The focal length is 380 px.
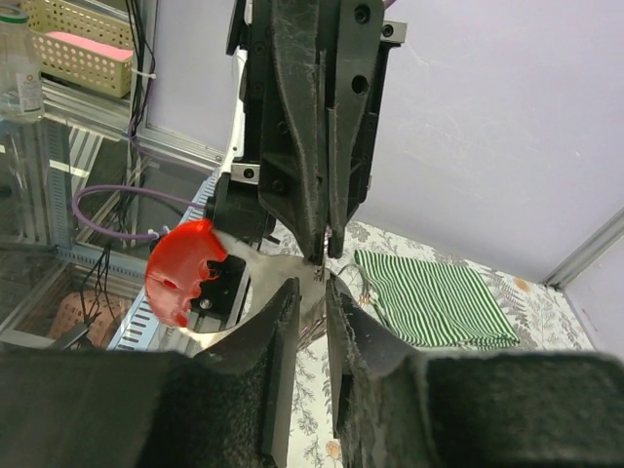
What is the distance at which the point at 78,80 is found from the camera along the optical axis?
30.44 inches

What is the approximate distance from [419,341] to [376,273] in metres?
0.143

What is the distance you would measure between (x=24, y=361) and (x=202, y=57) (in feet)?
2.428

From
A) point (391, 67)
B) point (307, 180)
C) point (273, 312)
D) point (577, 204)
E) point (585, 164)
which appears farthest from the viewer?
point (577, 204)

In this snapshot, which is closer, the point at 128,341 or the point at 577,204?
the point at 128,341

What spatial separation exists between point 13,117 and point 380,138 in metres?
0.641

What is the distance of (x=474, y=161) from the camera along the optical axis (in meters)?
0.767

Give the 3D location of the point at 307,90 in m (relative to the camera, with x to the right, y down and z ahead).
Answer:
(-0.003, -0.062, 0.160)

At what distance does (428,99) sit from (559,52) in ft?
0.721

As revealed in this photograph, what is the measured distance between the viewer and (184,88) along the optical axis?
2.332 feet

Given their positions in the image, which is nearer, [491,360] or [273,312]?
[491,360]

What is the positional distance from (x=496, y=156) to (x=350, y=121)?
696mm

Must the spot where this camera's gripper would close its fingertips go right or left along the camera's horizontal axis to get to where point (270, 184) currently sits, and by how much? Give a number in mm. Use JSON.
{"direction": "left", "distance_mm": 23}

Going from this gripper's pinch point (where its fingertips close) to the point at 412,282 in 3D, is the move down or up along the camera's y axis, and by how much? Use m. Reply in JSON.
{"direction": "down", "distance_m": 0.061}

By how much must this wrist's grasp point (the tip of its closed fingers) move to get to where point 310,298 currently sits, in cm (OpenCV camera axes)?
(-0.1, 0.5, 0.2)

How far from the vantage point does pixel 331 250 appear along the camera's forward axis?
0.144 m

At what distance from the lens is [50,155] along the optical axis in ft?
2.309

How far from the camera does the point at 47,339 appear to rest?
0.849m

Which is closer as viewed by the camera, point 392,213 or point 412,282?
point 412,282

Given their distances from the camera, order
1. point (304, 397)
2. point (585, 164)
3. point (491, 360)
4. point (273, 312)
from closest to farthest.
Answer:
point (491, 360)
point (273, 312)
point (304, 397)
point (585, 164)

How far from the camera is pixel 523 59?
0.645 metres

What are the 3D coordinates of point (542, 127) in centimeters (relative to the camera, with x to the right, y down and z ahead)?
(42.9, -21.0, 71.3)

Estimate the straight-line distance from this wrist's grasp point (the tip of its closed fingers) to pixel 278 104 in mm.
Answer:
94

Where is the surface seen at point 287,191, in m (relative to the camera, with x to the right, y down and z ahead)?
(-0.015, -0.024, 0.198)

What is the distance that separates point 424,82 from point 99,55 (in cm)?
62.6

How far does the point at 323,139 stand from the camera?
0.518ft

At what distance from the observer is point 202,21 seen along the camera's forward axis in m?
0.635
